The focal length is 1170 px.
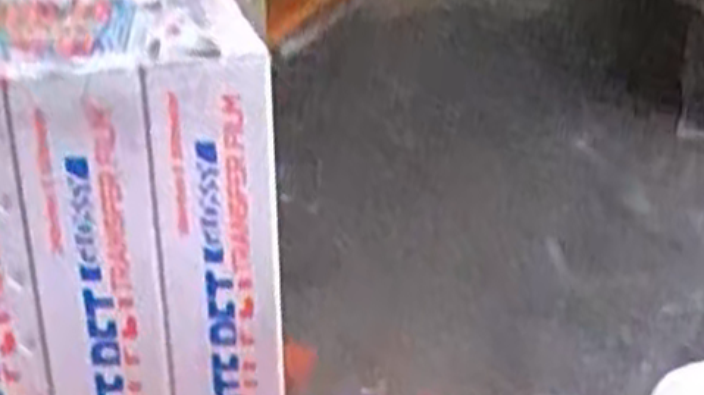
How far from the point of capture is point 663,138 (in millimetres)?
2764

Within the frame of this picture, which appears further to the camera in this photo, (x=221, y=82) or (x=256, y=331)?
(x=256, y=331)

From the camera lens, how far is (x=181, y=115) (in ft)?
4.811

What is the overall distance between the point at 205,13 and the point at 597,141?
1519 mm

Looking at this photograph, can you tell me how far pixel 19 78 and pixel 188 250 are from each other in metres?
0.327

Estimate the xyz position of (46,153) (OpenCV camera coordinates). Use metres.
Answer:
(-0.363, -0.052, 1.404)

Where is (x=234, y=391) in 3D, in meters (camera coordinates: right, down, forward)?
(-0.167, 0.277, 1.669)

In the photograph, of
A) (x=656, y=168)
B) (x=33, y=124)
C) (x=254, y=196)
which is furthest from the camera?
(x=656, y=168)

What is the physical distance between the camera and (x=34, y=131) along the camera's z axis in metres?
1.387

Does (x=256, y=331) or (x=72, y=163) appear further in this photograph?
(x=256, y=331)

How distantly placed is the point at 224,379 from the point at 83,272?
11.06 inches

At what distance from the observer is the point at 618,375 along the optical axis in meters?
2.087

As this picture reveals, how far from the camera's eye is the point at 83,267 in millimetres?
1505

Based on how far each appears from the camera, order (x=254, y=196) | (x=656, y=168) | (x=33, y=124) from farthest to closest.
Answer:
(x=656, y=168) > (x=254, y=196) > (x=33, y=124)

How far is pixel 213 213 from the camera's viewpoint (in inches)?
60.40

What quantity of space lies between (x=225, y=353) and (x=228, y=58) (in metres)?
0.437

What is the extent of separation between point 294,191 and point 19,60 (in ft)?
5.257

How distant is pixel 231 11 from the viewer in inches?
60.89

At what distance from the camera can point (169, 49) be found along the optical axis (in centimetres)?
145.4

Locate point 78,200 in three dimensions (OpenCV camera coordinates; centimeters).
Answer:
(-33.7, 0.4, 145.3)

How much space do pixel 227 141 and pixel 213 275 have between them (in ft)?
0.683

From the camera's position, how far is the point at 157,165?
4.871ft

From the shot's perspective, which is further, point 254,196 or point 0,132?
point 254,196
